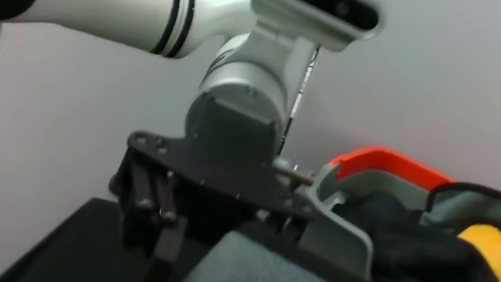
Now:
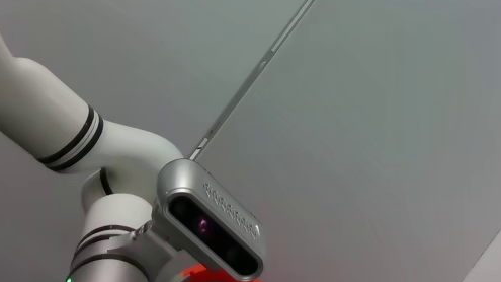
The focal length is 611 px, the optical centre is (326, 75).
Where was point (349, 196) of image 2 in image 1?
[489, 54]
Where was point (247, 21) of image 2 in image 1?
out of view
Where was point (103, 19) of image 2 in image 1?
out of view
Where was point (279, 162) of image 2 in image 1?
[405, 37]
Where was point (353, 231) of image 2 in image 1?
out of view
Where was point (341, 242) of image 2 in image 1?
[492, 104]
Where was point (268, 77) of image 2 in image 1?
out of view
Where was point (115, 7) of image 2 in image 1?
out of view
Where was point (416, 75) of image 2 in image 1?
out of view
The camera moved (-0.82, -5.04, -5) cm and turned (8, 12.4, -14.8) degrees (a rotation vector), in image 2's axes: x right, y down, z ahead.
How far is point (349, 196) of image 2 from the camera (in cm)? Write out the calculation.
Same point in image 1: (489, 54)
Lens distortion: small
Without the rotation = (489, 54) rotated by (-8, -12.4, 14.8) degrees = (344, 163)
Parallax in y = 163 - 196 = -33 px
Pixels from centre = 163 - 75 = 88 px
Depth = (focal length * move down - pixels from centre * move ahead) / parallax = (611 * (-5.04) - 88 * (-5)) / (-33) = (-3079.44 - (-440)) / (-33) = -2639.44 / (-33) = 80.0 cm
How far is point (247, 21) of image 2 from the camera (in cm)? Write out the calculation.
Same point in image 1: out of view, so can't triangulate
Depth by eye: about 76.2 cm
